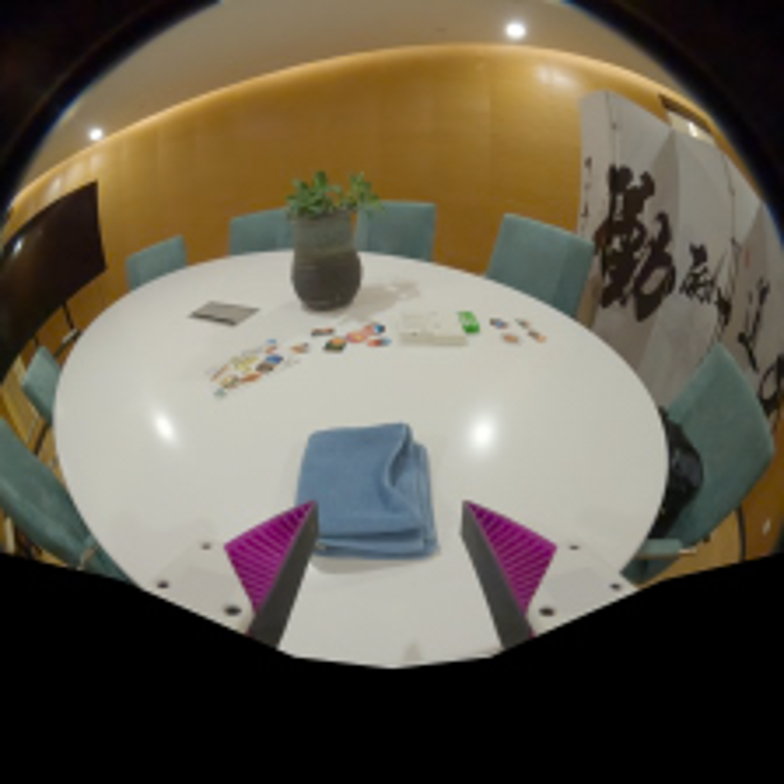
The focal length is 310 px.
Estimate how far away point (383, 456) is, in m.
0.408
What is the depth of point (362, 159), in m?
2.287
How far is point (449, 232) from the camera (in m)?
2.519
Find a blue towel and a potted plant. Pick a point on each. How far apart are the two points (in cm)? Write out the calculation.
Blue towel: pixel (369, 484), depth ≈ 38.4 cm
Potted plant: pixel (327, 271), depth ≈ 74.6 cm
Gap in the image plane ≈ 45.6 cm
Depth gap = 74.6 − 38.4 = 36.2 cm
Total distance = √(gap in the image plane² + depth gap²) = √(45.6² + 36.2²) = 58.2 cm
